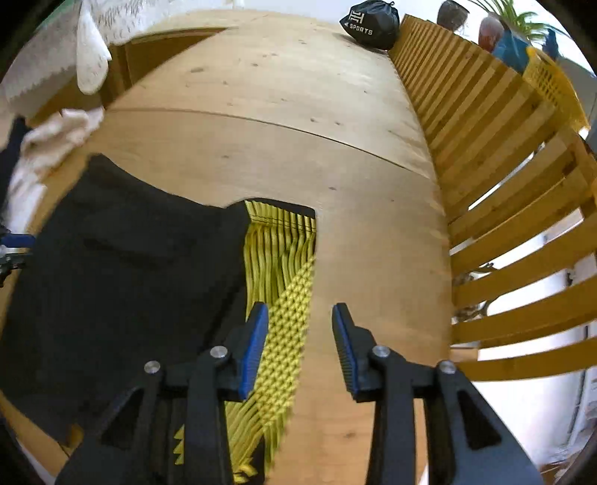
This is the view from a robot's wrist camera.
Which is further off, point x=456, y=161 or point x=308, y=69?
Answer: Point x=308, y=69
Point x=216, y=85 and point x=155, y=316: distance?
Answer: ~42.8 centimetres
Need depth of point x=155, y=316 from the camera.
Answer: ~18.5 centimetres
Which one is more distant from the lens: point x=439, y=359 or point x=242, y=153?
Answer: Point x=242, y=153
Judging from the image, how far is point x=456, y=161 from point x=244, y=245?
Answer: ~37.3 centimetres
